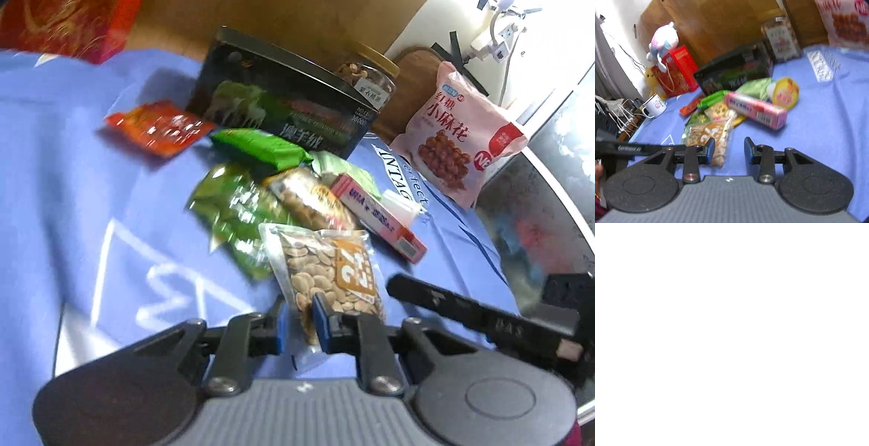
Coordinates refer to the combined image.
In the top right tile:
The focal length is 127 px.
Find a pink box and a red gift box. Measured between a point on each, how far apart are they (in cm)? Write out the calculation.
Pink box: pixel (756, 109), depth ≈ 16.8 cm
Red gift box: pixel (677, 68), depth ≈ 45.2 cm
Offset in the image plane ≈ 28.6 cm
Depth offset = 45.2 - 16.8 = 28.4 cm
Straight-line distance = sqrt(offset in the image plane^2 + depth offset^2) = sqrt(28.6^2 + 28.4^2) = 40.3 cm
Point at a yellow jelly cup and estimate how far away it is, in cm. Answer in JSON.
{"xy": [785, 92], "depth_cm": 16.0}
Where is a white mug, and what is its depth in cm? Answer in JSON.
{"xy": [654, 106], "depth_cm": 47.2}
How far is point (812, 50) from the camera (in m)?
0.266
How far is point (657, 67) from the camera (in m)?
0.491
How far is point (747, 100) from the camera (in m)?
0.184
